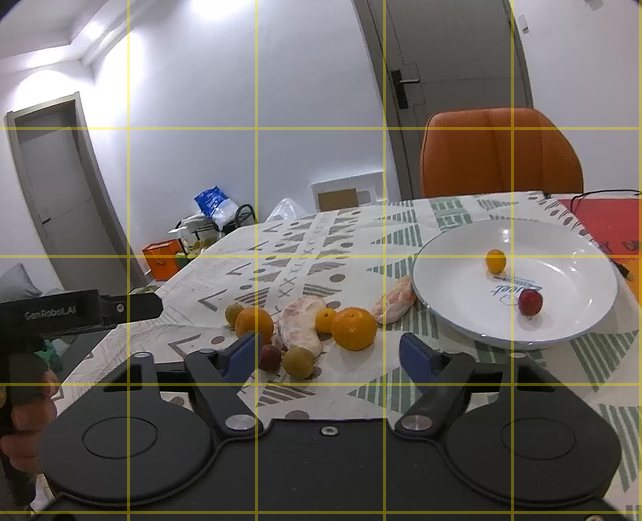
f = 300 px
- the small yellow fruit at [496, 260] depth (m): 0.280
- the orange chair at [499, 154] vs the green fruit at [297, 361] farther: orange chair
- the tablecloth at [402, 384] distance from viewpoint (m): 0.209
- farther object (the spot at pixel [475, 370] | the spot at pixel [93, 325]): spot at pixel [93, 325]
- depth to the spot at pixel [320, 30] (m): 1.334
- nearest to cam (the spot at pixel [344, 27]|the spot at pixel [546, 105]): spot at pixel [546, 105]
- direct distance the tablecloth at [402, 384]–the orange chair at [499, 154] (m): 0.740
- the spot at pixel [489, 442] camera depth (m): 0.045
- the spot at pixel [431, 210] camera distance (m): 0.481
